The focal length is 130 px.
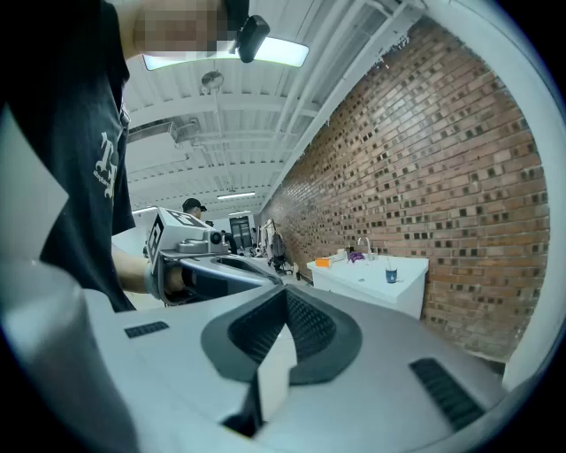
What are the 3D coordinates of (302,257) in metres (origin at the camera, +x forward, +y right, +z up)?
(2.836, 0.405, -0.826)

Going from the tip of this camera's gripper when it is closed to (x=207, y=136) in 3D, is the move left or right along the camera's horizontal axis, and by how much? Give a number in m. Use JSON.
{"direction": "left", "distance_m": 1.173}

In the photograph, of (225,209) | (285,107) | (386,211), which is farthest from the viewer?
(225,209)

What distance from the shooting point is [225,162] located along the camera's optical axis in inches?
112.05

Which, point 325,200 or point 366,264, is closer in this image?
point 366,264

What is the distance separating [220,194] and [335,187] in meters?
4.107

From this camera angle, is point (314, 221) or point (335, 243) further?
point (314, 221)

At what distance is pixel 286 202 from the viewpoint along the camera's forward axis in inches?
131.78

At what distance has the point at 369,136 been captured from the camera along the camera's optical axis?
3.198 feet

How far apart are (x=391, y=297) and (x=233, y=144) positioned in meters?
3.016

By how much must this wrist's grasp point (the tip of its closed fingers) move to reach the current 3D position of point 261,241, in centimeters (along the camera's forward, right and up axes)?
(385.6, -69.2, -60.6)

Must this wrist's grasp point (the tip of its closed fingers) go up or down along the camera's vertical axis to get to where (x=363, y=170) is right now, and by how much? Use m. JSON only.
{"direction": "up", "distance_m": 0.531}

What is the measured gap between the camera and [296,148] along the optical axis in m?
2.145

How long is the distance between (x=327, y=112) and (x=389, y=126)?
865 mm

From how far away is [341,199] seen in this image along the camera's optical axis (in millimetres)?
1496

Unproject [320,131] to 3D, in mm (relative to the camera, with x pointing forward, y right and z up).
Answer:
(1632, 506, 1244)

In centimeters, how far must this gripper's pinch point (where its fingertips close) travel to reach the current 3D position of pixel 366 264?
126.2

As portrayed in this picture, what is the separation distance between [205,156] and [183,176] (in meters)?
0.994

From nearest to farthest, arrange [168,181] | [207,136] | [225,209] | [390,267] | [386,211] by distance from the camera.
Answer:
[390,267] → [386,211] → [207,136] → [168,181] → [225,209]

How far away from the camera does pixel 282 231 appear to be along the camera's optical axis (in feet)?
13.338

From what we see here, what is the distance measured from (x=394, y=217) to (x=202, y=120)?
2.629 m

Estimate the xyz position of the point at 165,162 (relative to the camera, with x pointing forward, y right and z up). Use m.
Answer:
(1.674, -1.969, 0.962)

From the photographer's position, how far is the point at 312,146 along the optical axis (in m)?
1.886

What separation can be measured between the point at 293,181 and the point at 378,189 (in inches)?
78.47

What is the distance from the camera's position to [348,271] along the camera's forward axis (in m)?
1.046

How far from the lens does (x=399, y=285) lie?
0.584 m

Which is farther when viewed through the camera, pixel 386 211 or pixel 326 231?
pixel 326 231
